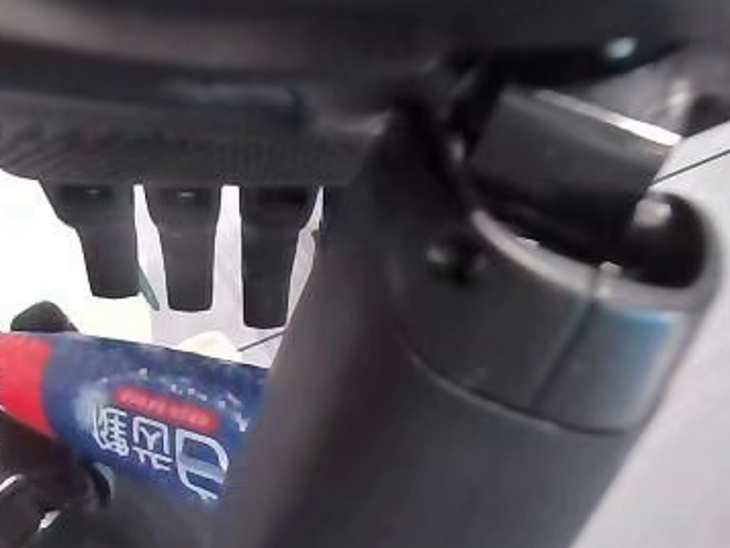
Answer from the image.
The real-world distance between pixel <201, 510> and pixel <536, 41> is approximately 9 cm.
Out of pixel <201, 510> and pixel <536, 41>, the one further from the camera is pixel <201, 510>.
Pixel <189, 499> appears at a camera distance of 10 cm.
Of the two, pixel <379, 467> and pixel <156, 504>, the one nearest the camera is pixel <379, 467>.
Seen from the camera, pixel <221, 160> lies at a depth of 7 cm.
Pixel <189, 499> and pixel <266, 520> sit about 4 cm from each other.
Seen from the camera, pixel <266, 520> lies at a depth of 7 cm.
